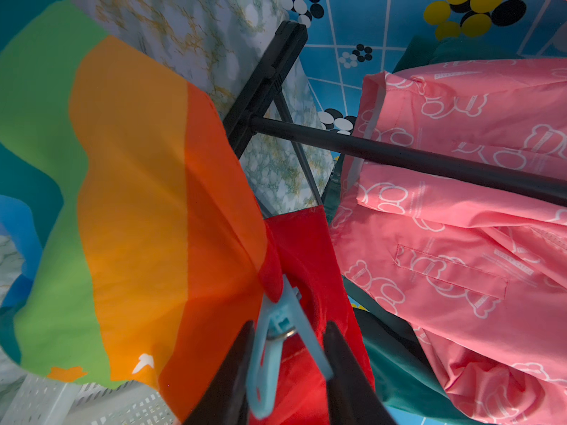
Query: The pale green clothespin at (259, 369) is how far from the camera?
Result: 8.0 centimeters
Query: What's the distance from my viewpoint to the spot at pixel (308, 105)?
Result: 57.1 centimeters
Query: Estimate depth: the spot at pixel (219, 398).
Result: 6.3 centimeters
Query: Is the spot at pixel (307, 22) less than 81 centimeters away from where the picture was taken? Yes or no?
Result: yes
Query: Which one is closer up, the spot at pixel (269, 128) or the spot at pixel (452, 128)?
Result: the spot at pixel (452, 128)
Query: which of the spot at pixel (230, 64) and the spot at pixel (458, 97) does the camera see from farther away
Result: the spot at pixel (230, 64)
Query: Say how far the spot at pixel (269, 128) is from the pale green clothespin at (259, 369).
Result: 30.5 centimeters
